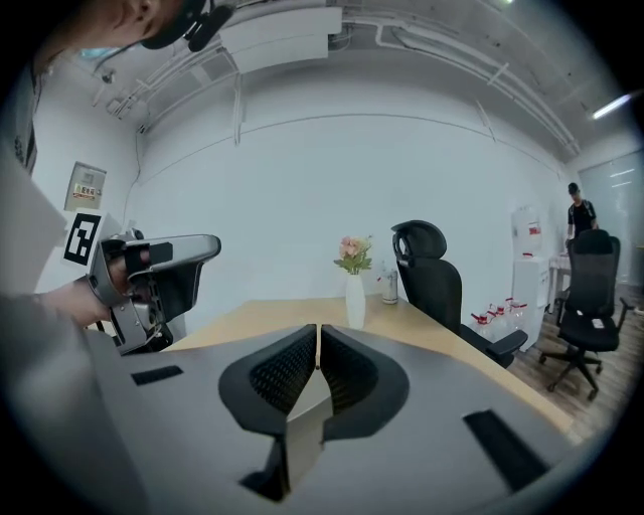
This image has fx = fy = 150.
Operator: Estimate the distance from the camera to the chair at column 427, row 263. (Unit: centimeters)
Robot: 49.3 centimetres
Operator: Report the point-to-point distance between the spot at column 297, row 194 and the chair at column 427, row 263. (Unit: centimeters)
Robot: 86.5 centimetres
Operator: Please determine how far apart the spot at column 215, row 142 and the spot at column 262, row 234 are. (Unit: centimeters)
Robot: 104.3 centimetres
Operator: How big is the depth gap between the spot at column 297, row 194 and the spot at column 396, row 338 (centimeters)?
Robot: 55.9 centimetres
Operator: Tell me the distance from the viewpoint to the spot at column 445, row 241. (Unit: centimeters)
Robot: 44.5 centimetres
